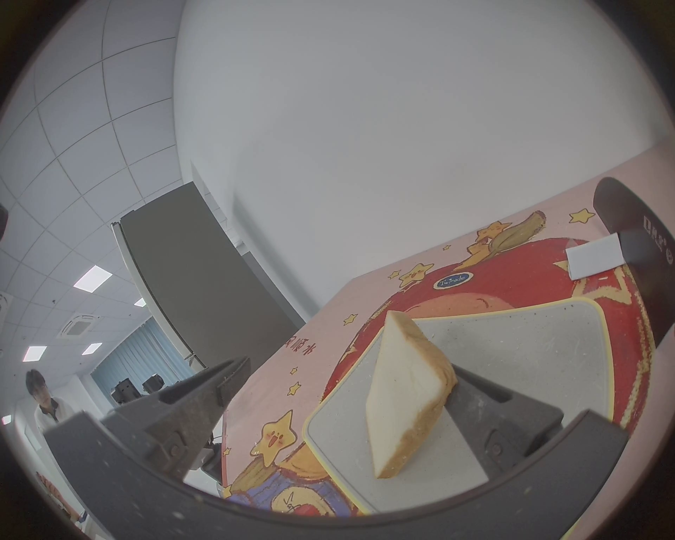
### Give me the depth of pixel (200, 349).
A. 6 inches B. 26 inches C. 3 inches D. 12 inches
B

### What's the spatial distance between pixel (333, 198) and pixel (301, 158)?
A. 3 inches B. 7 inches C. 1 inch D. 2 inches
B

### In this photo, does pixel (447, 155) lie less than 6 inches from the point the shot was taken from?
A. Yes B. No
B

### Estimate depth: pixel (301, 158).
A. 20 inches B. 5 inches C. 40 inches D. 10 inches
A

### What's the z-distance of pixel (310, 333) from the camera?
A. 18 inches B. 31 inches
A

